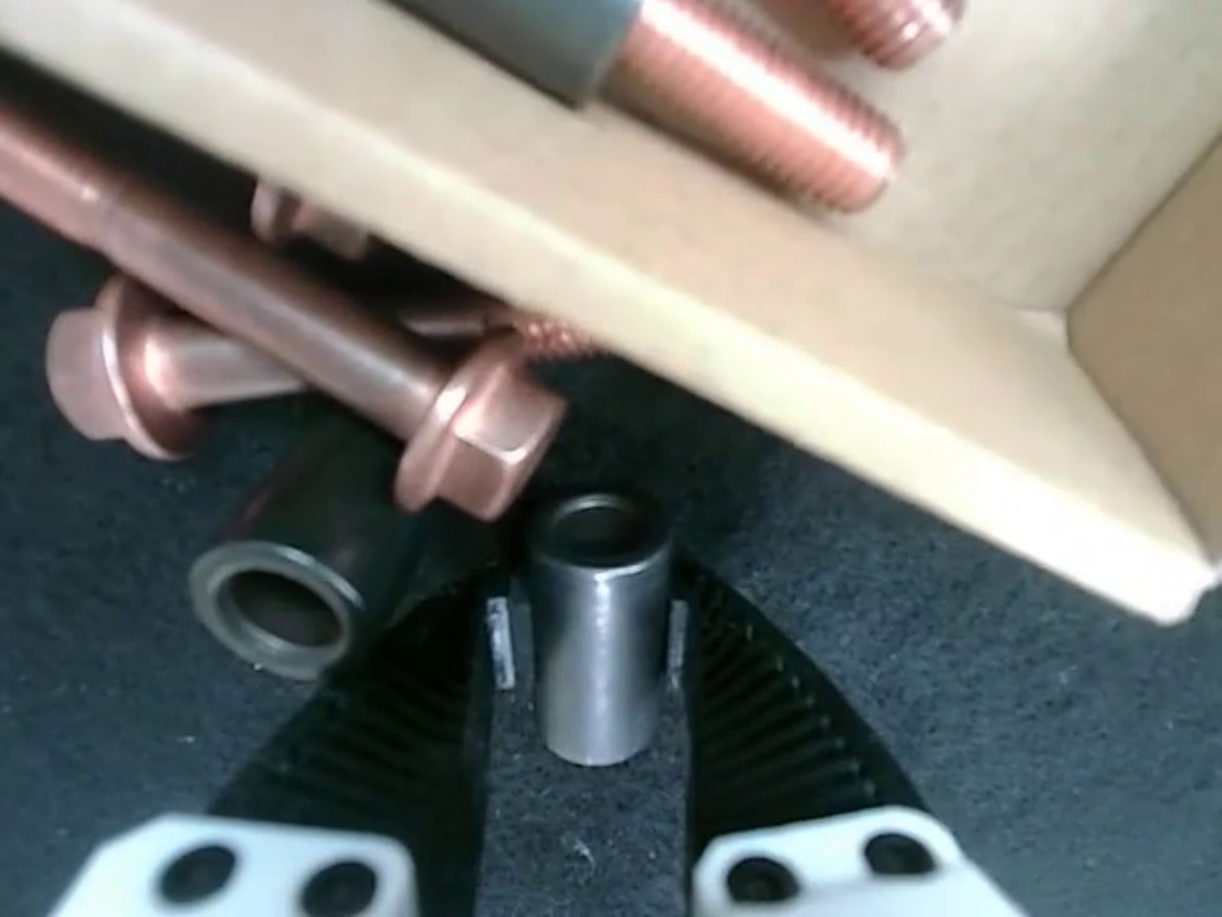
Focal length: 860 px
Q: How far does the steel sleeve lie from the point of view of this shot, in inches? Roughly is fine. Return JSON.
A: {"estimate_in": 5}
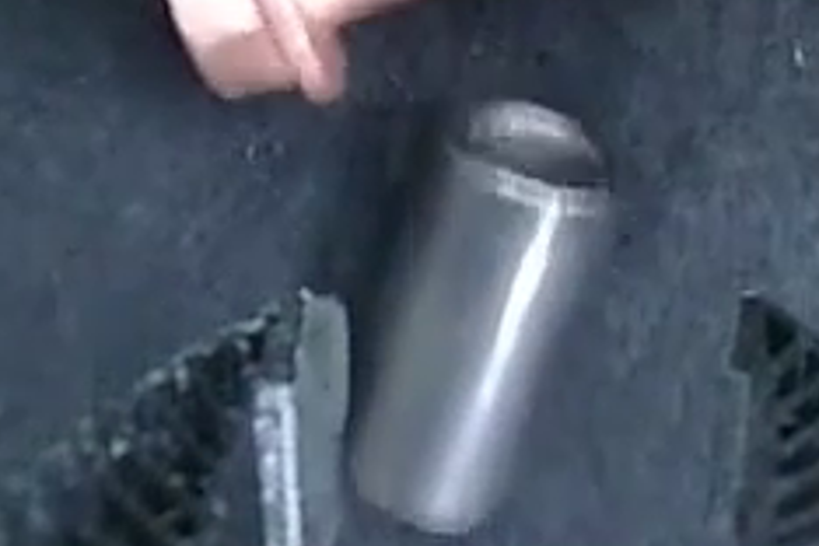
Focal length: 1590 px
Q: How far does the short grey sleeve lie from the point of view of this shot, in inches? Roughly is fine. Return JSON.
A: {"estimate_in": 6}
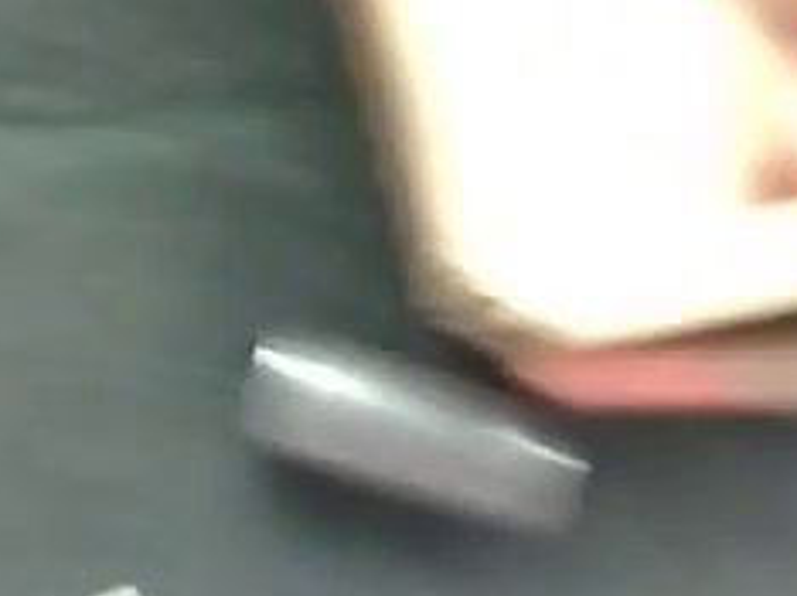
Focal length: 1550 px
Q: How far does the loose sleeve lie from the point of view of this shot, in inches? Roughly is fine. Return JSON.
A: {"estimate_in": 7}
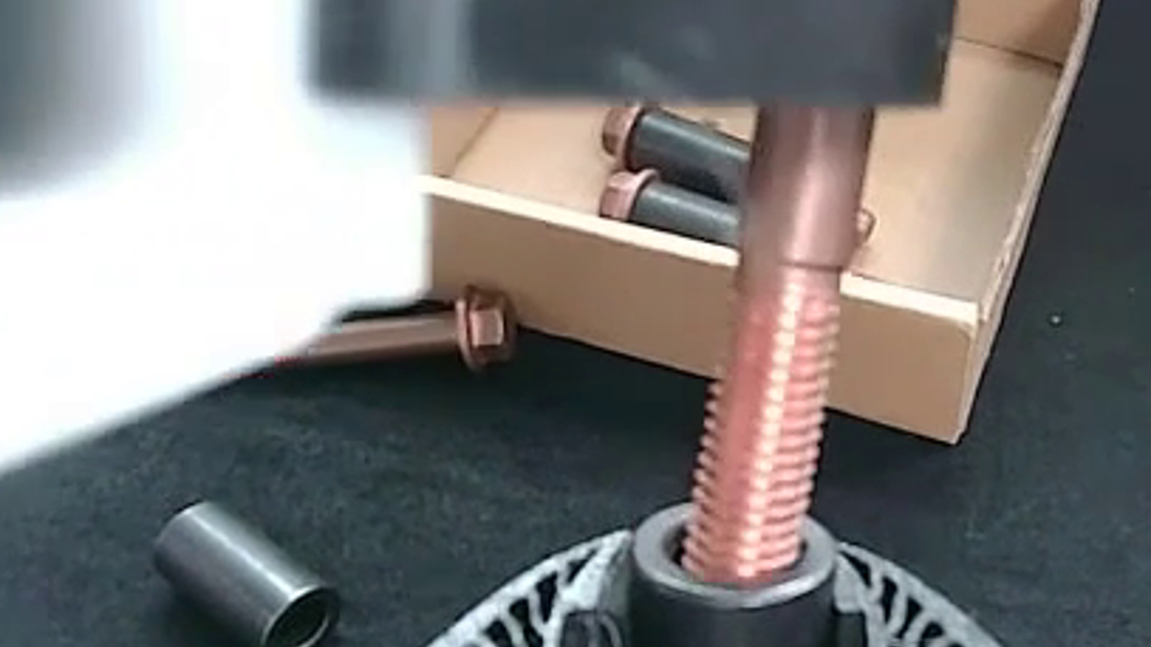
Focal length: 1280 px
Q: How far does the loose black sleeve lie from the point of view of this shot, in inches? Roughly is fine. Return JSON.
A: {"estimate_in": 10}
